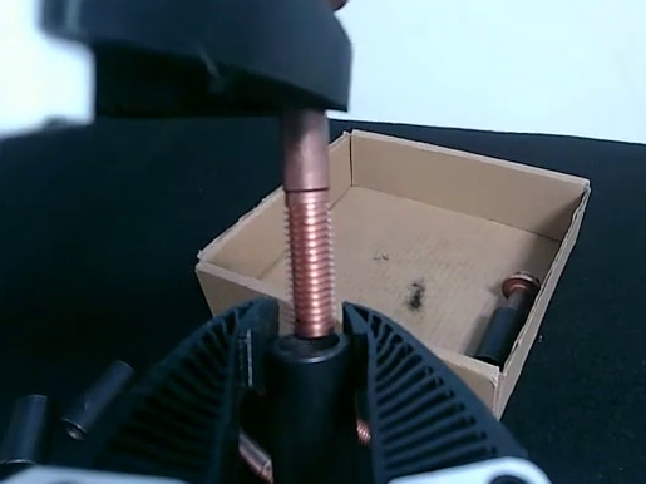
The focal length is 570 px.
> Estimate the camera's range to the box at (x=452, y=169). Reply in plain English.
The depth is 0.342 meters.
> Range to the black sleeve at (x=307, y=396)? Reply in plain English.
It's roughly 0.113 meters from the lens.
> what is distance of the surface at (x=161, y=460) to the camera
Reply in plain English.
Estimated at 0.083 meters.
